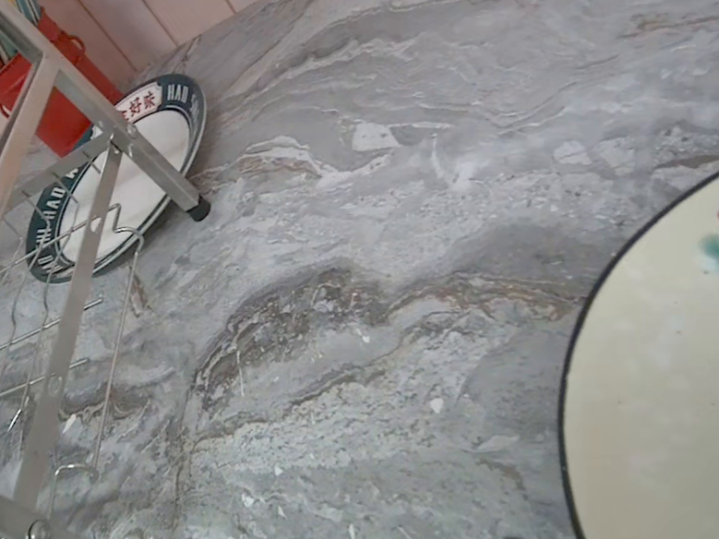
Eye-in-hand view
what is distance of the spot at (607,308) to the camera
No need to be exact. 0.25 metres.
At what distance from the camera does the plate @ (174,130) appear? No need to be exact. 0.49 metres.
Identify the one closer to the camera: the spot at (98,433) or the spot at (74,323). The spot at (74,323).
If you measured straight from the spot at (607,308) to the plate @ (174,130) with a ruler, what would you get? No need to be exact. 0.35 metres.
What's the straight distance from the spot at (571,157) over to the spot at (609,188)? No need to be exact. 0.02 metres.
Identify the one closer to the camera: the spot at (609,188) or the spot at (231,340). The spot at (609,188).
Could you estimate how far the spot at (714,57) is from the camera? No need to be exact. 0.30 metres.
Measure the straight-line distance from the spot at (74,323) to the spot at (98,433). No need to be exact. 0.10 metres.
